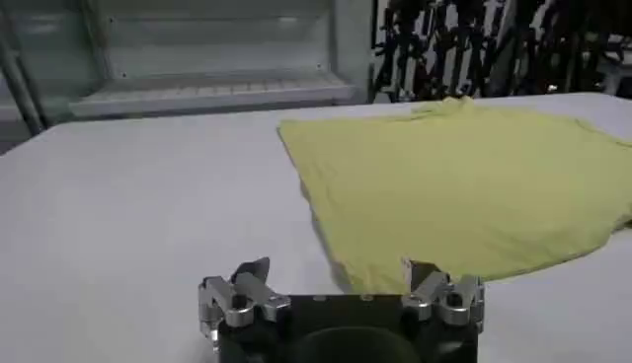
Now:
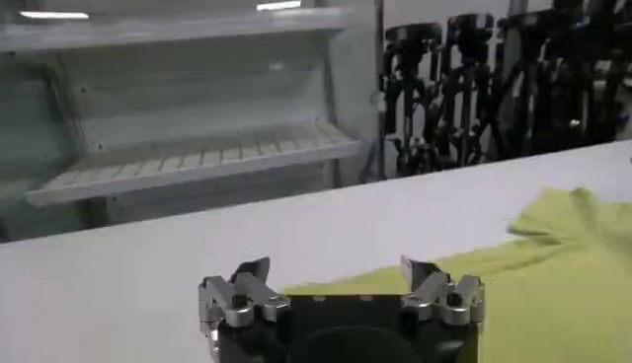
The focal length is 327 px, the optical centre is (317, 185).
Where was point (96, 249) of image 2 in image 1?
[142, 128]
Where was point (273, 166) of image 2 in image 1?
[276, 100]
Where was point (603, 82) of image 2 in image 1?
[588, 53]
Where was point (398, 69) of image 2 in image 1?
[396, 24]
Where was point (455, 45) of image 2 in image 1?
[452, 5]
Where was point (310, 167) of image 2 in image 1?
hidden
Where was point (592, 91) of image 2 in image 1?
[580, 62]
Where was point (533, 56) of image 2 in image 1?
[526, 22]
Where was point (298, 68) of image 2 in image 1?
[306, 16]
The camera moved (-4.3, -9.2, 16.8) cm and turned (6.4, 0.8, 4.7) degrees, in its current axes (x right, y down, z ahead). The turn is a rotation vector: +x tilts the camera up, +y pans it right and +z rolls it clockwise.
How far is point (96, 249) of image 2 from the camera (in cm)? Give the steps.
Same point in image 1: (142, 128)
Lens distortion: small
Without the rotation = (142, 128) rotated by (-6.4, -0.8, -4.7) degrees = (135, 179)
Parallax in y = 179 - 249 = -70 px
Pixels from centre = 179 - 185 = -6 px
Depth = (focal length * move down - pixels from centre * move ahead) / parallax = (327 * (-9.2) - (-6) * 16.8) / (-70) = (-3008.4 - (-100.8)) / (-70) = -2907.6 / (-70) = 41.5 cm
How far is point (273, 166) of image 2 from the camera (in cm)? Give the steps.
Same point in image 1: (276, 100)
Lens distortion: small
Without the rotation = (276, 100) rotated by (-6.4, -0.8, -4.7) degrees = (267, 142)
Parallax in y = 142 - 166 = -24 px
Pixels from centre = 142 - 185 = -43 px
Depth = (focal length * move down - pixels from centre * move ahead) / parallax = (327 * (-9.2) - (-43) * 16.8) / (-24) = (-3008.4 - (-722.4)) / (-24) = -2286 / (-24) = 95.2 cm
